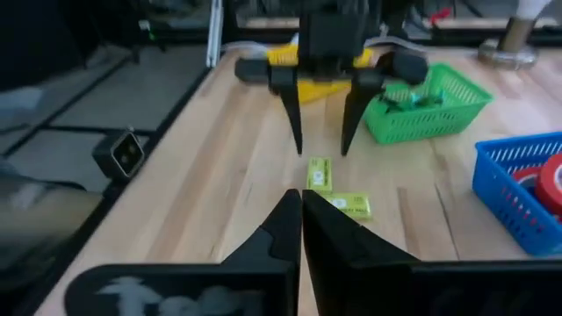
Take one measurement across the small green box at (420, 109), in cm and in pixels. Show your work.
Actual size ≈ 15.2 cm
Endpoints: (371, 133), (475, 84)
Size in pixels = √((475 - 371)² + (133 - 84)²) = 115 px
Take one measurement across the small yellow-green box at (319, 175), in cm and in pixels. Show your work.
Actual size ≈ 2.8 cm
Endpoints: (307, 175), (331, 175)
Size in pixels = 331 - 307 = 24 px
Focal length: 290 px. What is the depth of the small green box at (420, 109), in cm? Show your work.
Distance = focal length · actual size / size in pixels = 290 · 15.2 / 115 = 38.3 cm
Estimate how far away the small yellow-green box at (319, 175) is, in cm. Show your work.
Distance = focal length · actual size / size in pixels = 290 · 2.8 / 24 = 33.8 cm
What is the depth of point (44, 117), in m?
2.14
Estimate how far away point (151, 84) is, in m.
2.42
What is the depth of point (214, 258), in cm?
27.6
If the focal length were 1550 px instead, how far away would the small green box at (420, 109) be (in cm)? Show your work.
Distance = focal length · actual size / size in pixels = 1550 · 15.2 / 115 = 204.9 cm
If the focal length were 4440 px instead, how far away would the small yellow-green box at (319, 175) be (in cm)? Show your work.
Distance = focal length · actual size / size in pixels = 4440 · 2.8 / 24 = 518.0 cm
